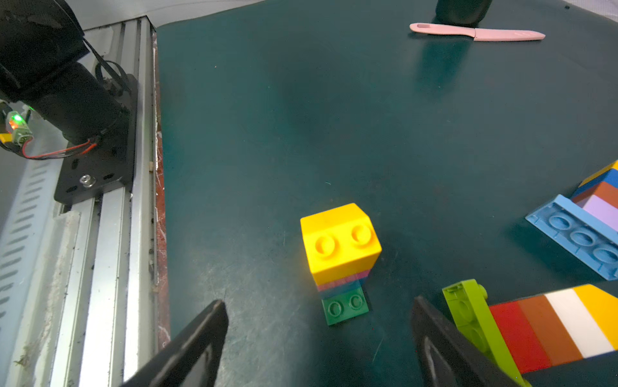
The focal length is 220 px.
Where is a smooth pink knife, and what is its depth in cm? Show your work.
Pixel: (481, 34)
Edges: (410, 29), (543, 38)
Span in pixels = sqrt((543 - 410)^2 + (38 - 29)^2) = 133 px
Actual span ≈ 20.9 cm
Distance from the camera = focal length * actual span / span in pixels = 220 * 20.9 / 133 = 34.6 cm
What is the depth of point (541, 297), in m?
0.143
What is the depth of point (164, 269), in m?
0.193
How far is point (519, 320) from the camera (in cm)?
13.7
